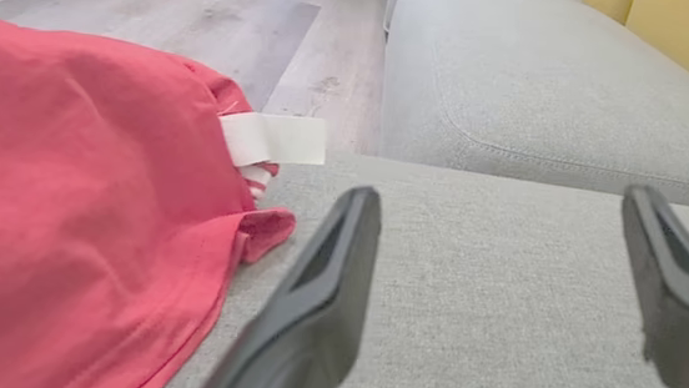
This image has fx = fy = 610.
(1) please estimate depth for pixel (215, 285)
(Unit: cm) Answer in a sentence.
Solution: Pixel (215, 285) appears at a camera distance of 27.5 cm.
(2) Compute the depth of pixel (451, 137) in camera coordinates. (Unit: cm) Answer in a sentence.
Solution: From the lens, pixel (451, 137) is about 64.0 cm away.
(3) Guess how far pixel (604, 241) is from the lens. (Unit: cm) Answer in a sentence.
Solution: Along the camera's viewing axis, pixel (604, 241) is 36.5 cm out.
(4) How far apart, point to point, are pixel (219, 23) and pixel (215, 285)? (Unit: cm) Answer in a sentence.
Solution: Pixel (215, 285) lies at a distance from pixel (219, 23) of about 175.5 cm.
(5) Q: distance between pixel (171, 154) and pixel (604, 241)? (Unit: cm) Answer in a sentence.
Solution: Measured in 3D, the distance from pixel (171, 154) to pixel (604, 241) is 25.2 cm.
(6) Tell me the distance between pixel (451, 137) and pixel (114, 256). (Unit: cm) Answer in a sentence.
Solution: The actual distance between pixel (451, 137) and pixel (114, 256) is close to 44.3 cm.
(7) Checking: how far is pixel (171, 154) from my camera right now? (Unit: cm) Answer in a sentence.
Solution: Pixel (171, 154) lies at roughly 28.8 cm from the camera.
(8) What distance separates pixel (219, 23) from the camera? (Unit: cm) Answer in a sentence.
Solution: Relative to the camera, pixel (219, 23) sits at a depth of 191.4 cm.
